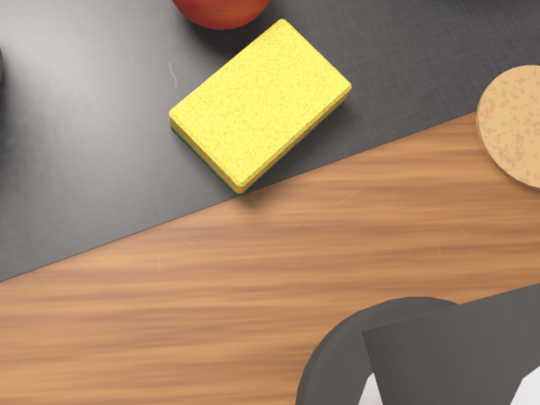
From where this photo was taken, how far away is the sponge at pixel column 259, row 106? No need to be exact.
374 mm.
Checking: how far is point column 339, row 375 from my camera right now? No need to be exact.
331 mm.
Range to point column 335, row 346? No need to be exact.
335 mm.
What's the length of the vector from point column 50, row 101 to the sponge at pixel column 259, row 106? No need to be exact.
126 mm.
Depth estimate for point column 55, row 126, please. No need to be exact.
382 mm.
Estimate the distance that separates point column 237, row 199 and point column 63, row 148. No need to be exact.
106 mm.
